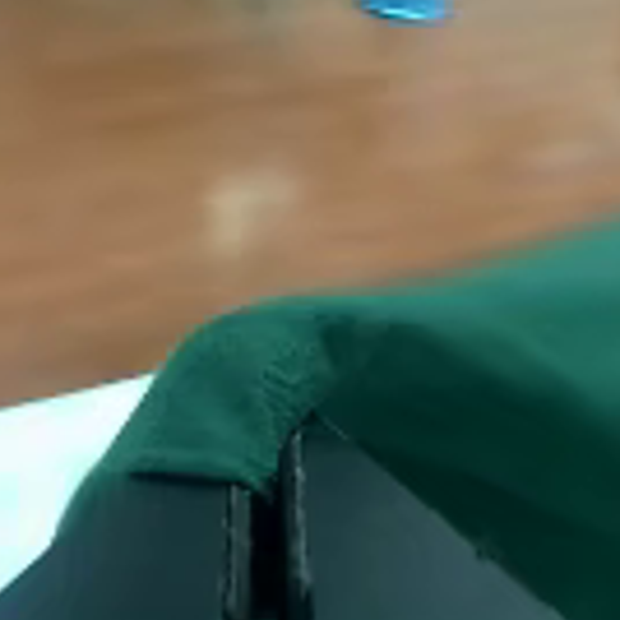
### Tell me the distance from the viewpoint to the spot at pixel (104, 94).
approximately 1.26 m

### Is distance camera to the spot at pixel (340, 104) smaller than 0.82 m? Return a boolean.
false

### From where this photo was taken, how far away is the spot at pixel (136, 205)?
approximately 1.12 m

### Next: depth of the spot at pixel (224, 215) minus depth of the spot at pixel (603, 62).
approximately -0.24 m

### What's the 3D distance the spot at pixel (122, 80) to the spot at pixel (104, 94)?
approximately 0.03 m

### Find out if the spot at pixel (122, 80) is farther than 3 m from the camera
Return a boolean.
false

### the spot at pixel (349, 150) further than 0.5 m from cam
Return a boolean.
true

